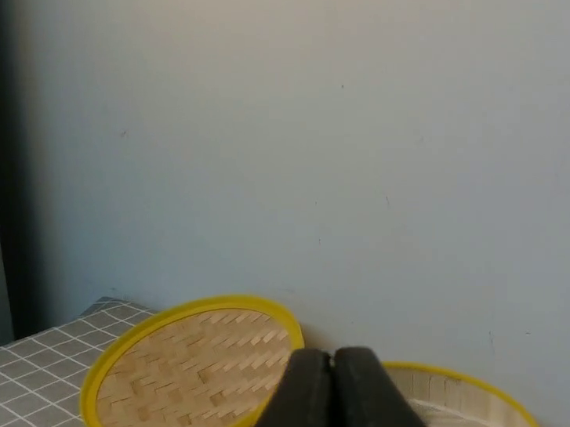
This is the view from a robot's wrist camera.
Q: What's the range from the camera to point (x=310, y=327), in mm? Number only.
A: 936
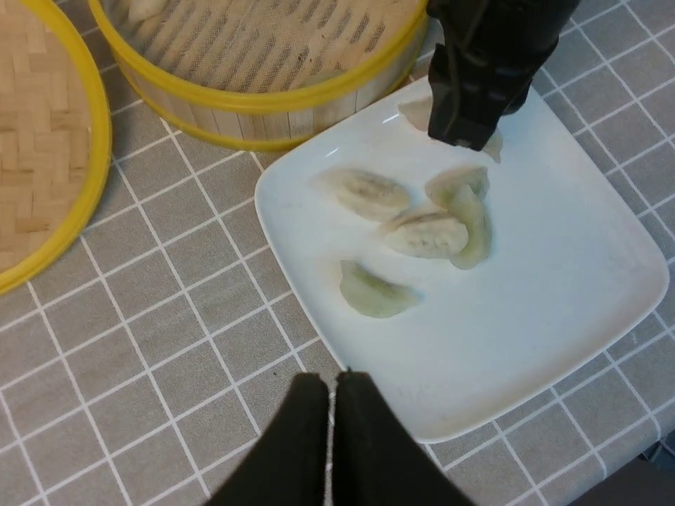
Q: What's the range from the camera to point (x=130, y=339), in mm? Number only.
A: 447
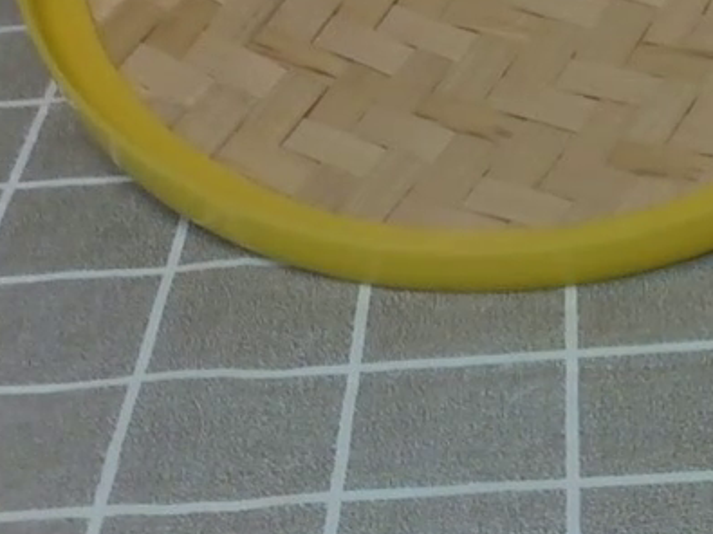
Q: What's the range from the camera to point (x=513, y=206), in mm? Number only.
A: 383
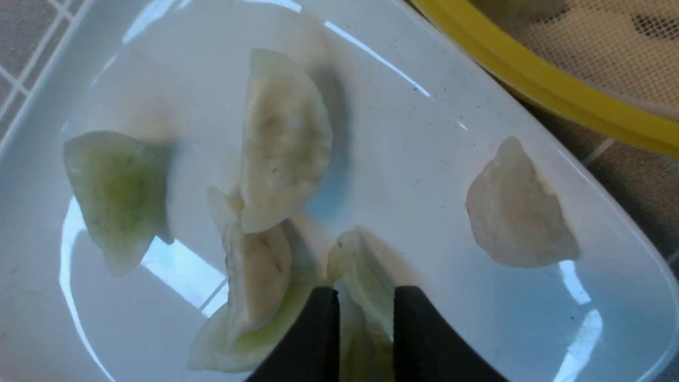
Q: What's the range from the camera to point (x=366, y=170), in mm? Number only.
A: 190
